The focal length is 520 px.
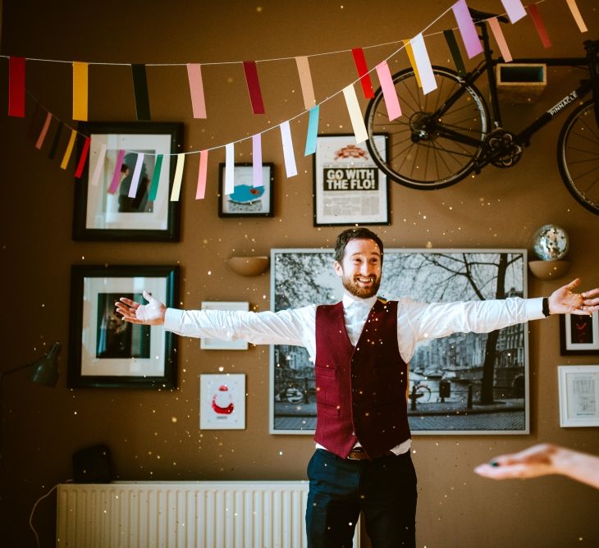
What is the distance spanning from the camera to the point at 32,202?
2.80 m

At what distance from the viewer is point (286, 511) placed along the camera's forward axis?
248 cm

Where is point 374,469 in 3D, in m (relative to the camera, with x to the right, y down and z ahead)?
(0.25, 0.66, 1.75)

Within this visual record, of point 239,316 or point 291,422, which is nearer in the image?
point 239,316

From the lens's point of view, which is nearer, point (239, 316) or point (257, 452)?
point (239, 316)

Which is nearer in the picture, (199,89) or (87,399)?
(199,89)

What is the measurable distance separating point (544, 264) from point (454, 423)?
92cm

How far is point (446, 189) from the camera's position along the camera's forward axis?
2.75 meters

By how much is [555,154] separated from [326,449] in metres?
2.02

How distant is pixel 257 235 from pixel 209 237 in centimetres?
26

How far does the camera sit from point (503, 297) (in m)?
2.64

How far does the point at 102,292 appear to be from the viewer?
273 cm

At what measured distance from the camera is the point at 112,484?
2521 mm

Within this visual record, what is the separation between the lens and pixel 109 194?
2.77 metres

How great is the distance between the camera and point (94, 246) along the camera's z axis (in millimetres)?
2770

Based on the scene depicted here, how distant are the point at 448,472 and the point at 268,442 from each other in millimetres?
930

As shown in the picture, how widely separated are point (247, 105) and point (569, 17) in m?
1.80

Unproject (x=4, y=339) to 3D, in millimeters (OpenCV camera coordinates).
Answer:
(-1576, 348, 2756)

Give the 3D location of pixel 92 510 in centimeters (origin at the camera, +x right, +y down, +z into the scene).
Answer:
(-100, 114, 249)

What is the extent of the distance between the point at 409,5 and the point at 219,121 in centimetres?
122

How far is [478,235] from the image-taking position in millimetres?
2721
